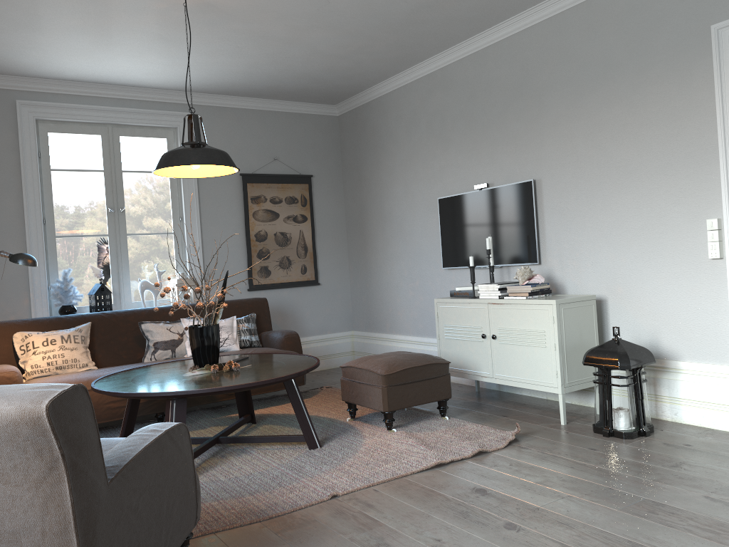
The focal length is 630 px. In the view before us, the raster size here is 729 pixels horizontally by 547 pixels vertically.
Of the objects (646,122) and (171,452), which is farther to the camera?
(646,122)

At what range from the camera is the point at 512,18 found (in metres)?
4.52

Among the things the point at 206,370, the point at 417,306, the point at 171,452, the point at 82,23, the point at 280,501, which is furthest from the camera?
the point at 417,306

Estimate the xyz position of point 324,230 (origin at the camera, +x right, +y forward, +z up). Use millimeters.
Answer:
(-413, 6600, 407)

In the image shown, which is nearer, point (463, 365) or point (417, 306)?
point (463, 365)

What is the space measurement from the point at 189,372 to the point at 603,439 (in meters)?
2.38

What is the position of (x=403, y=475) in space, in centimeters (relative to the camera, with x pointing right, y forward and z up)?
(19, 308, -100)

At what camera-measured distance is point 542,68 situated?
14.5ft

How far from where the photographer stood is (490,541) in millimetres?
2316

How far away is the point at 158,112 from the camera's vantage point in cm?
567

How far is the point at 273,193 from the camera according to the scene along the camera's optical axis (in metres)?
6.25

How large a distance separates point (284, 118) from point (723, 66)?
4.09 meters

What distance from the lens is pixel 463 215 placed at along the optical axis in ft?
16.8

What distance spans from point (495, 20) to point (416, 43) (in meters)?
0.65

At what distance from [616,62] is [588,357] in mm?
1848

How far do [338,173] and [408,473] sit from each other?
13.7 ft

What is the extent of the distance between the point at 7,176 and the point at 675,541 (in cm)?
513

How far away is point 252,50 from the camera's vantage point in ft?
15.8

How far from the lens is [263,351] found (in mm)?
4875

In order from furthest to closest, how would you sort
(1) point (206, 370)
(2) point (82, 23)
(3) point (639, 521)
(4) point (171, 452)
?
(2) point (82, 23)
(1) point (206, 370)
(3) point (639, 521)
(4) point (171, 452)

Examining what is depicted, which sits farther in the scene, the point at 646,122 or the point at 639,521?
the point at 646,122

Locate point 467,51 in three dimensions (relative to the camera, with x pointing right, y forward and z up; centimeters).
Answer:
(81, 499, 172)

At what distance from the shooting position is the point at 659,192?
3.74 meters
